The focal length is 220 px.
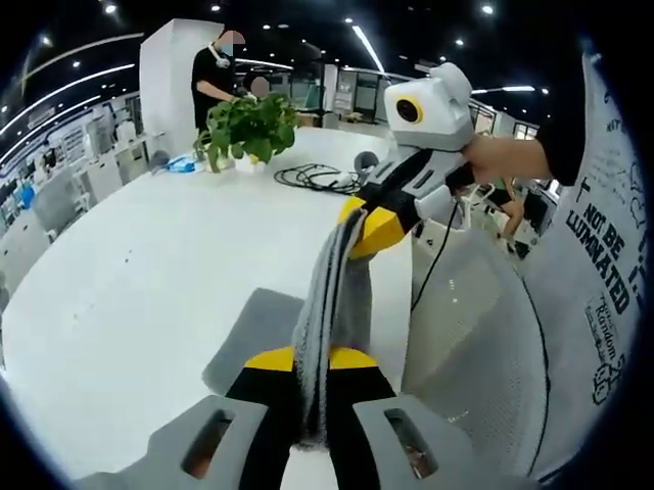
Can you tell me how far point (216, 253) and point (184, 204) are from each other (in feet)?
0.927

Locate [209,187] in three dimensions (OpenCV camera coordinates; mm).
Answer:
(-371, -210, 644)

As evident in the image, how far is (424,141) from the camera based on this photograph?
167 mm

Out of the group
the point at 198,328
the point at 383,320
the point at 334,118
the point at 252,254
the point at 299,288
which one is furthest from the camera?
the point at 334,118

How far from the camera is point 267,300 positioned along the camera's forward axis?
339 mm

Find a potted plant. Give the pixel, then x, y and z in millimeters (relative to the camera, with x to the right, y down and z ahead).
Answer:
[248,126], at (-225, -390, 579)

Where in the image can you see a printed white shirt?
(603,255)

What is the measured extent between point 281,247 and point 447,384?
39.0 centimetres

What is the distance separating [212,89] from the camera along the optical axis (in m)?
1.147

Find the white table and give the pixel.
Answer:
[133,276]

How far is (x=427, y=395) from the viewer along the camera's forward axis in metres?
0.223

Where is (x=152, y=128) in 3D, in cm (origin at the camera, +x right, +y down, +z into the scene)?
(-247.6, -179.9, 210.2)

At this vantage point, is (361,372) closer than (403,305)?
Yes

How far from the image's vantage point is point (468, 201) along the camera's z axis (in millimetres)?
1031

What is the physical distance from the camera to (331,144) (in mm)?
1159

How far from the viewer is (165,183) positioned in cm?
68.3

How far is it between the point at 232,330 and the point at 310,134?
1.406 meters

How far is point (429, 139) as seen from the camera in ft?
0.522

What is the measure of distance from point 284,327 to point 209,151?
0.625m

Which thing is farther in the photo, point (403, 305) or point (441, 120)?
point (403, 305)

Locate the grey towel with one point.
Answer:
(327, 306)
